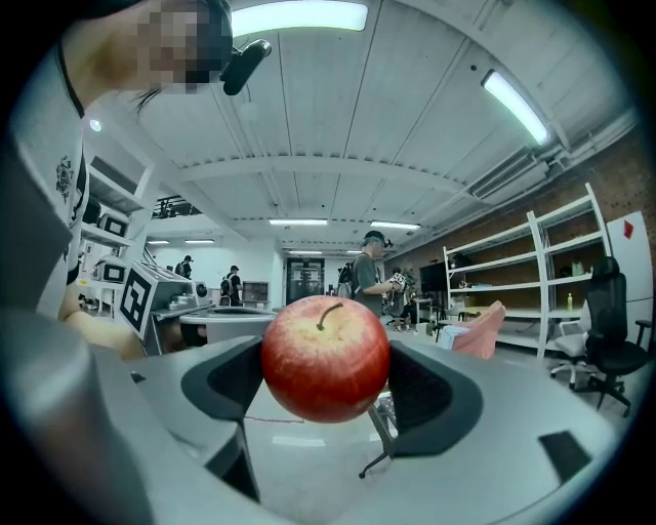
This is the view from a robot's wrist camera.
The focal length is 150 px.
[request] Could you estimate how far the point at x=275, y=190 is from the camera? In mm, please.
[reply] 2472 mm
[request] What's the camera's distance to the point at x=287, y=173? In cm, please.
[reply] 210.4 cm
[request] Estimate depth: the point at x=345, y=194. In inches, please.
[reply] 104.9 in
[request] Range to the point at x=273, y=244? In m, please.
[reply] 4.619 m
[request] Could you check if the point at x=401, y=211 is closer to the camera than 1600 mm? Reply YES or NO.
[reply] NO
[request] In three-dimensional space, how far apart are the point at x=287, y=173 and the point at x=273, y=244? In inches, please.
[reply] 113.1 in
